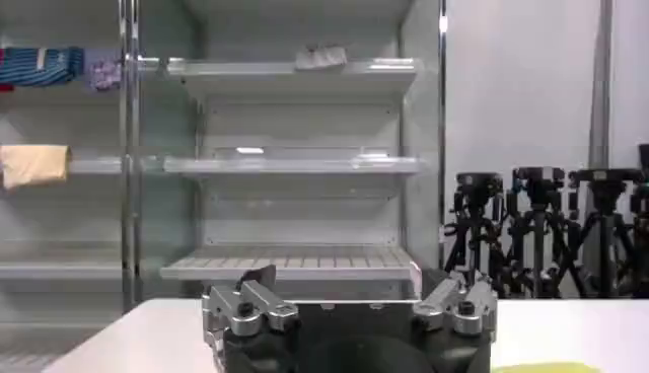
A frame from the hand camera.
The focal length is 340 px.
For this photo, is the spot at (269, 161) or the spot at (282, 233) closer to the camera? spot at (269, 161)
Guess how far the spot at (602, 116) is from the lens. In metres, please. Number only. 1.72
Guess how far the spot at (143, 79) is from the lens. In metres, please. Number only. 1.04
Please report the distance between the lens and the spot at (245, 139). In metres, please. Number only. 1.51
please estimate depth for the spot at (184, 292)
In metres, please. Number only. 1.38
Please report the distance between the lens and the spot at (93, 319). In metres, please. Number only. 1.43
